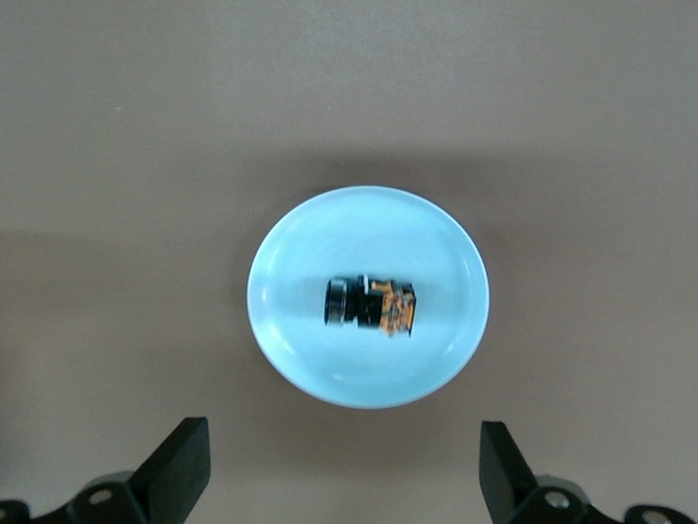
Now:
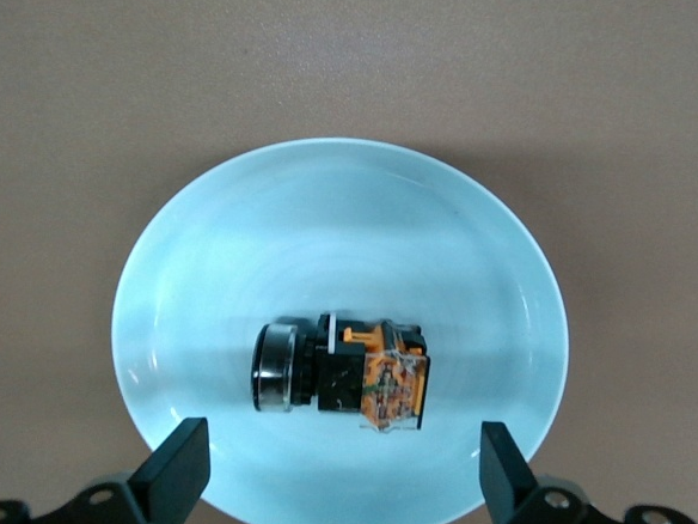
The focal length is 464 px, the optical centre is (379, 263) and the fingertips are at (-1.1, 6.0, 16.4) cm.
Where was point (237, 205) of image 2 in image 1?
[316, 216]
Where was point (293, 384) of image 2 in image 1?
[345, 311]
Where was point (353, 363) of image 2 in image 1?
[377, 299]
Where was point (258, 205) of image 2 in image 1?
[328, 216]
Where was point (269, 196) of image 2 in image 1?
[334, 212]
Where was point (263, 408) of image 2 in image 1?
[329, 324]
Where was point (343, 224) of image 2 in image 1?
[372, 228]
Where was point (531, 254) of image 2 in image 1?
[470, 248]
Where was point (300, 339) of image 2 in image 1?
[349, 287]
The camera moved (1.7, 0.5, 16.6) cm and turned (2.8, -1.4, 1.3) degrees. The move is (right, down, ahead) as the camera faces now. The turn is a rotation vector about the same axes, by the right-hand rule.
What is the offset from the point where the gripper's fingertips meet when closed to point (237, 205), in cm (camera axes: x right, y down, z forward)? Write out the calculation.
Match in image 1: (316, 216)
Lens distortion: small
Corrected for the turn = (316, 216) rotated by (-2.8, 1.4, -1.3) degrees = (327, 240)
Disparity in x = 327 - 237 = 90 px
Pixels from centre = 327 - 379 = -52 px
Depth = (focal length · move right - pixels from centre · move ahead) / disparity = (464 · 1.7 - (-52) · 16.6) / 90 = (788.8 - (-863.2)) / 90 = 1652 / 90 = 18.4 cm
Right of the camera = (x - centre x) · depth / focal length = (237 - 379) · 18.4 / 464 = -5.6 cm
Down from the camera = (y - centre y) · depth / focal length = (205 - 263) · 18.4 / 464 = -2.3 cm
Offset = (right, down, depth) - fingertips = (-5.6, -2.3, 18.4) - (-1.1, 6.0, 16.4) = (-4.5, -8.3, 2.0) cm
If I closed now, would that point be between the fingertips? no
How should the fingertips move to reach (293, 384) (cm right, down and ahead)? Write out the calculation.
Match in image 1: (345, 311)
Lens distortion: small
Corrected for the turn = (345, 311) rotated by (-2.8, 1.4, -1.3) degrees = (358, 335)
Disparity in x = 358 - 293 = 65 px
Pixels from centre = 358 - 379 = -21 px
Depth = (focal length · move right - pixels from centre · move ahead) / disparity = (464 · 1.7 - (-21) · 16.6) / 65 = (788.8 - (-348.6)) / 65 = 1137.4 / 65 = 17.5 cm
Right of the camera = (x - centre x) · depth / focal length = (293 - 379) · 17.5 / 464 = -3.2 cm
Down from the camera = (y - centre y) · depth / focal length = (384 - 263) · 17.5 / 464 = 4.6 cm
Offset = (right, down, depth) - fingertips = (-3.2, 4.6, 17.5) - (-1.1, 6.0, 16.4) = (-2.1, -1.4, 1.1) cm
If I closed now, would that point be between the fingertips? maybe
